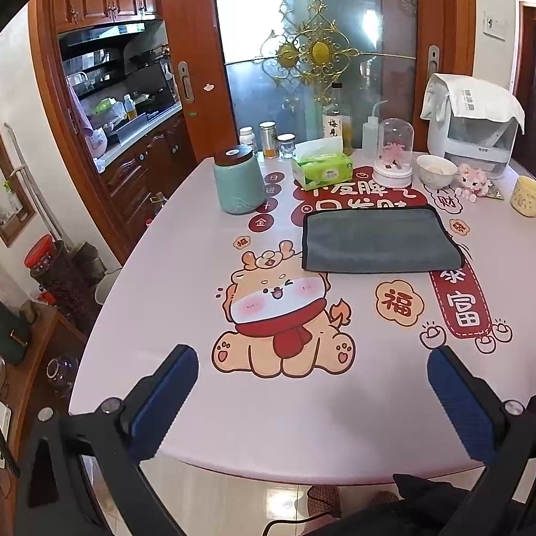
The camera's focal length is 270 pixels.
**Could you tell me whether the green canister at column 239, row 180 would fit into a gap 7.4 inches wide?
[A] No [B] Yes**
B

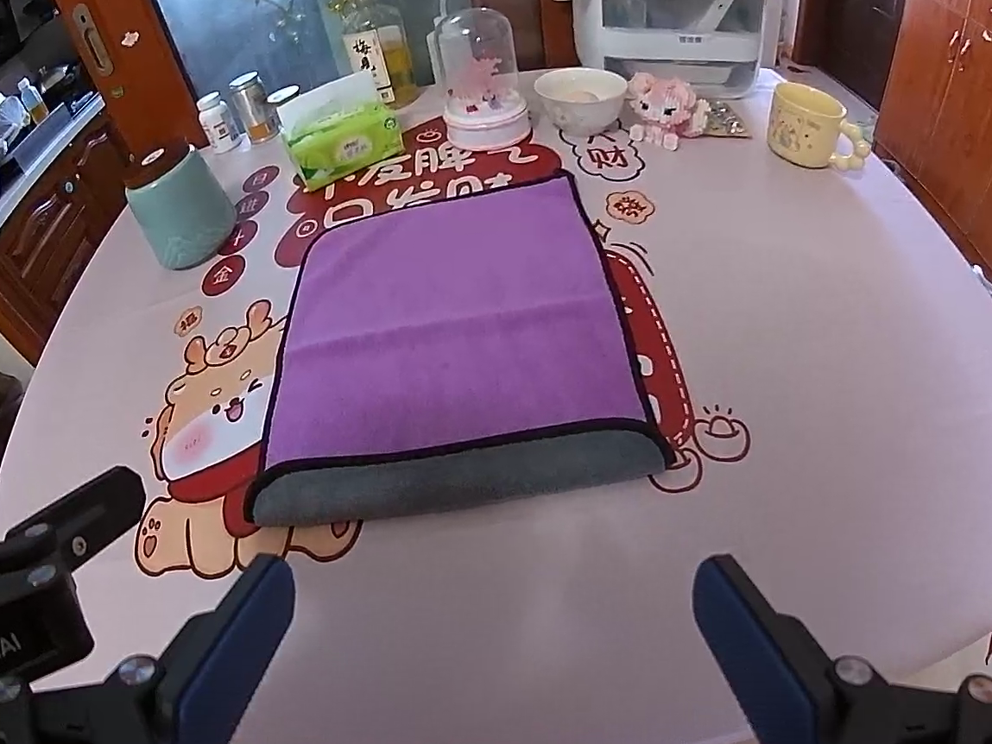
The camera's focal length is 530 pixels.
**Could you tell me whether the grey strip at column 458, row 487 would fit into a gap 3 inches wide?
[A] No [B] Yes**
B

